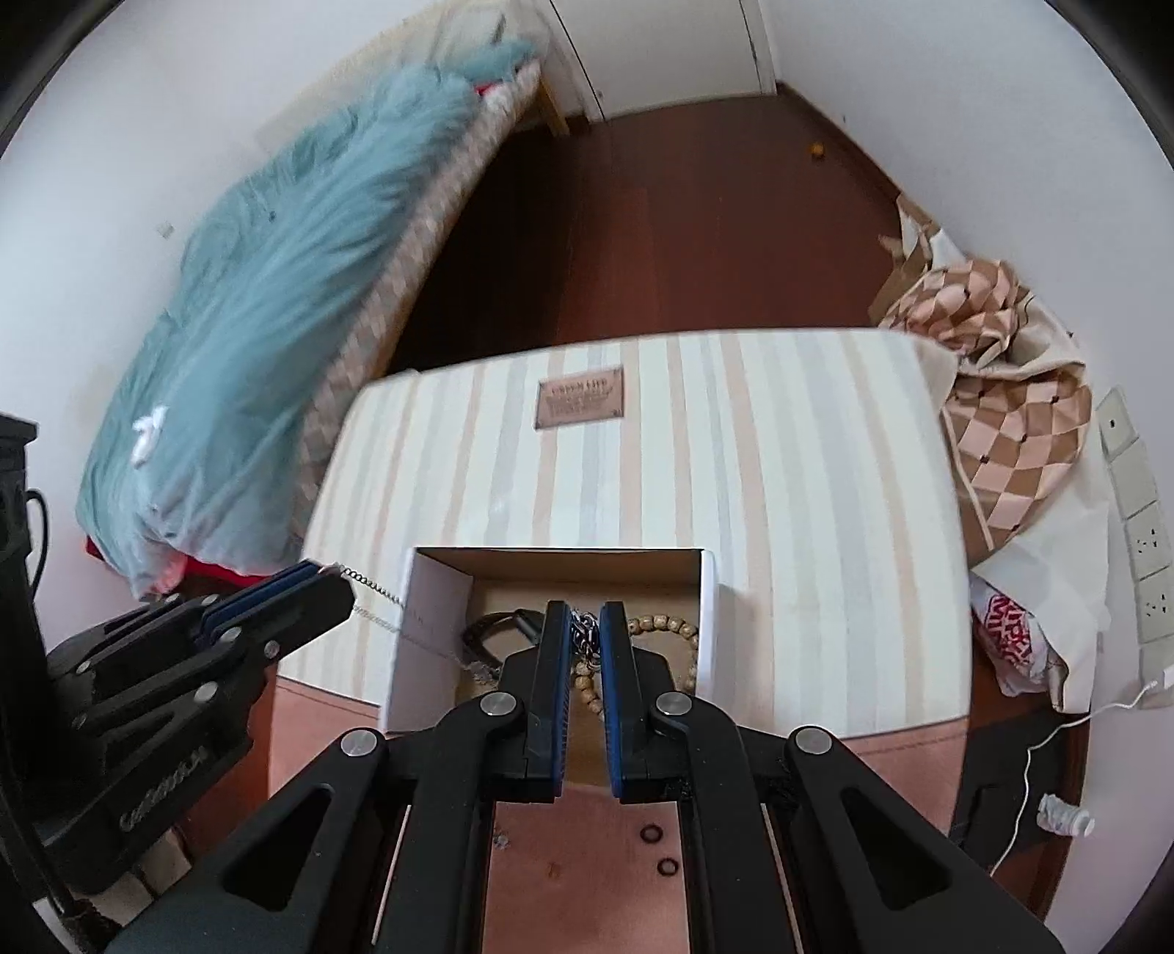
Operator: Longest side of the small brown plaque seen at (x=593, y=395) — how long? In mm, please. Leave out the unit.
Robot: 73
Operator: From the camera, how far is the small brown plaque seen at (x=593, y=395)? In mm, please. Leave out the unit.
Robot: 353
